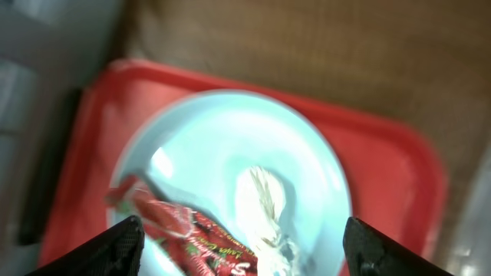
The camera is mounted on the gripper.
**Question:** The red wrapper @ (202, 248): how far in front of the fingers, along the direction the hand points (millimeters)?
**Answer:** 70 mm

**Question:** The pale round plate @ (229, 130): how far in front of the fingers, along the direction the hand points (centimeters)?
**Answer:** 11.8 cm

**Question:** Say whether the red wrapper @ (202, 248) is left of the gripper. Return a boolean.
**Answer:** true

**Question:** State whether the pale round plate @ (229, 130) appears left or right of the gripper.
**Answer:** left

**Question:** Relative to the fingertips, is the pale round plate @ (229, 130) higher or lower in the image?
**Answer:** higher

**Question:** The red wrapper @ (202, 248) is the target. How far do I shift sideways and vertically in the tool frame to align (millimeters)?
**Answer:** left 33 mm, down 90 mm

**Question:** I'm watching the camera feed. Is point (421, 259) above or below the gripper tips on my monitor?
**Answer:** below

